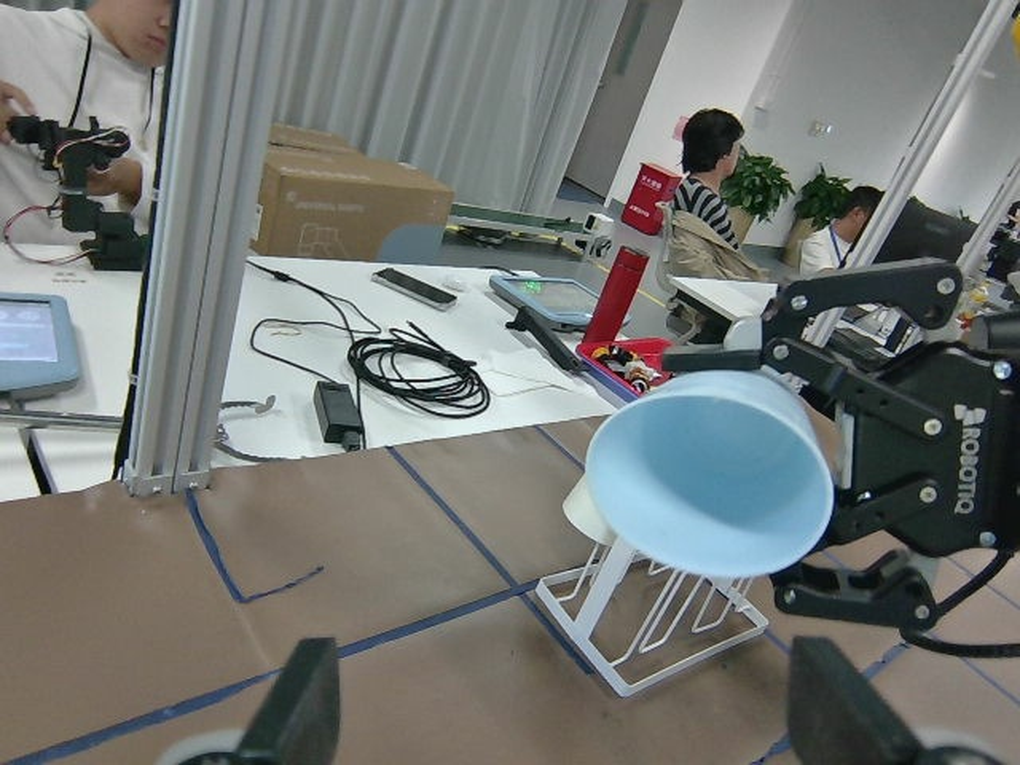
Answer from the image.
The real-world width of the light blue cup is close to 9.2 centimeters.
